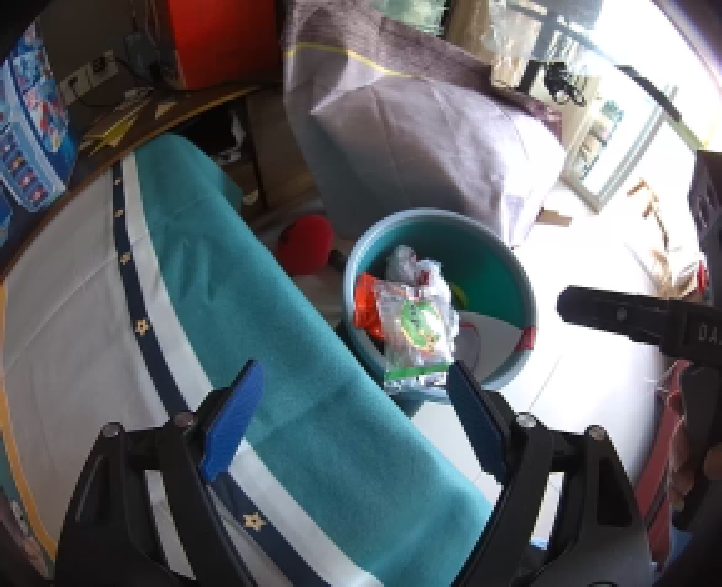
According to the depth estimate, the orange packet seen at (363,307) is 0.273 m from the camera.
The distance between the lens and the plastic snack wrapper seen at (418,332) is 0.246 m.
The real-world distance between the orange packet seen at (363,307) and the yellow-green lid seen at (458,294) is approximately 0.206 m.
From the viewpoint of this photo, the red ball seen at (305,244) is 0.689 m away.
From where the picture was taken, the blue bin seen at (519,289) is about 0.308 m away.
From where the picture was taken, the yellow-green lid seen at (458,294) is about 0.410 m away.
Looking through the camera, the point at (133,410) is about 0.158 m away.
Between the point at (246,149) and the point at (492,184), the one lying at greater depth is the point at (246,149).
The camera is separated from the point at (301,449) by 0.164 m.
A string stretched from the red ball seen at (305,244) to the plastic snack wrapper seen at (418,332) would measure 0.504 m.
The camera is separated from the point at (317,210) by 0.791 m.
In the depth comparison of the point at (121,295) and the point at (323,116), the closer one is the point at (121,295).
